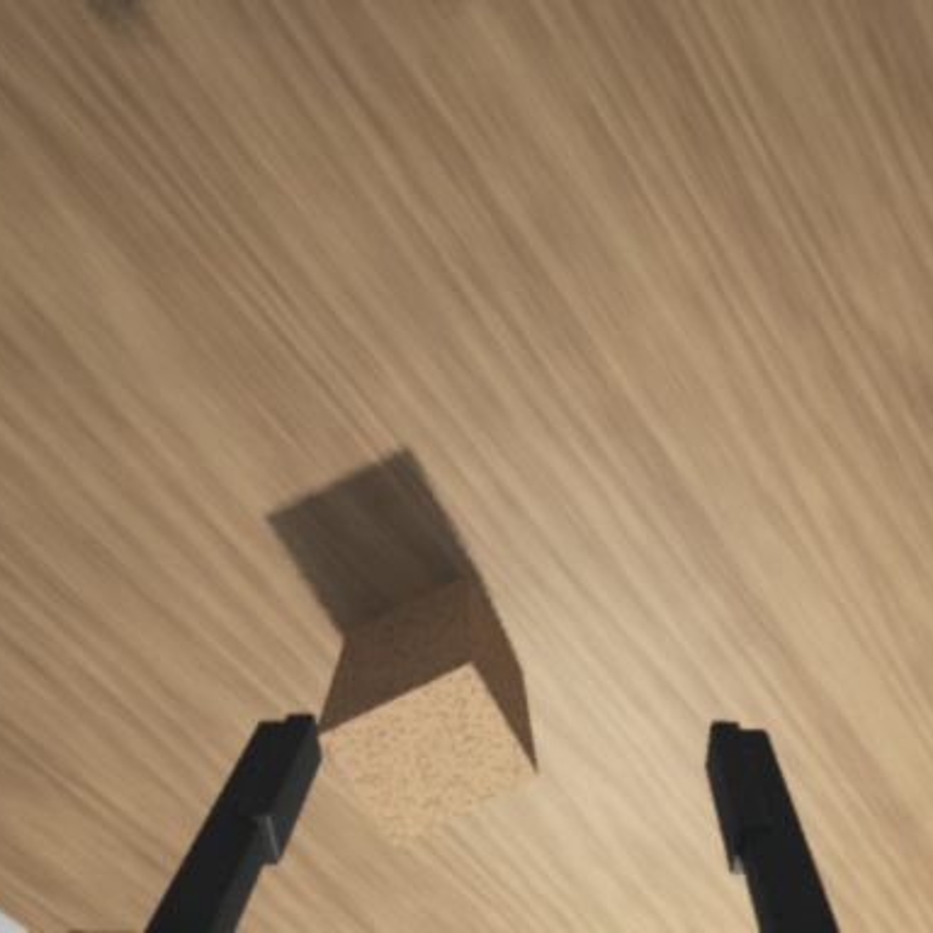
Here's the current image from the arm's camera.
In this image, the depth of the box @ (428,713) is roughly 0.27 m.
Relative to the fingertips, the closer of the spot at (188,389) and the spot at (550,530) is the spot at (550,530).
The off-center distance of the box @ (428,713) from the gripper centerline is 0.04 m to the left.
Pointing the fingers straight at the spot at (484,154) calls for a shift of 0.02 m to the left and 0.12 m up.
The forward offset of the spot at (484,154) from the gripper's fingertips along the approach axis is 0.20 m.
